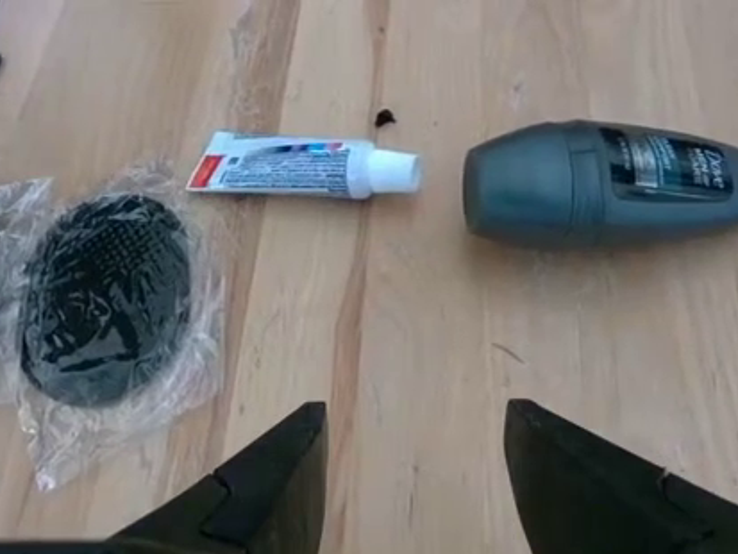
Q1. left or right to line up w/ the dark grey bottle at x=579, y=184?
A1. right

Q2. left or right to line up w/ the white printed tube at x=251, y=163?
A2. left

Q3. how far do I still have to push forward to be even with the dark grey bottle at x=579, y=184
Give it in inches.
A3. 4.1

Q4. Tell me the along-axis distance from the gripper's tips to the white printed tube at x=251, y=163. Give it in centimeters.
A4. 16.6

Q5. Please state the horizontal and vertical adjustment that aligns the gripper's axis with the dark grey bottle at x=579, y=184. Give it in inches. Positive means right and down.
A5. [2.5, -1.2]

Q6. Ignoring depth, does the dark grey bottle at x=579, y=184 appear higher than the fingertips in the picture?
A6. yes

